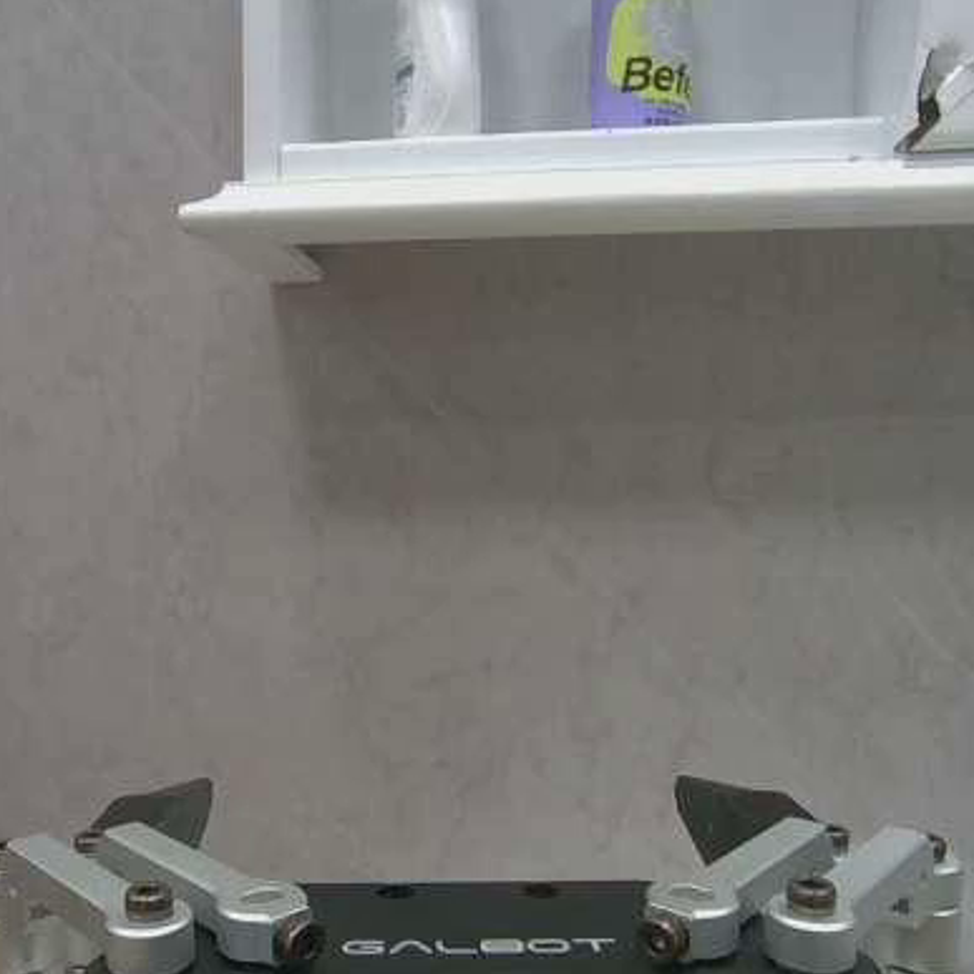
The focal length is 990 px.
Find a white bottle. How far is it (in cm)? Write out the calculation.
Pixel: (436, 109)
Edge pixels: (396, 44), (476, 44)
Apparent size = 476 - 396 = 80 px
Actual size ≈ 3.7 cm
Distance from the camera = focal length * actual size / apparent size = 990 * 3.7 / 80 = 45.8 cm
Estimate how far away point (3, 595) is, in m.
0.594
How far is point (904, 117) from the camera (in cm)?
38.1
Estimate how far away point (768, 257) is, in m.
0.493
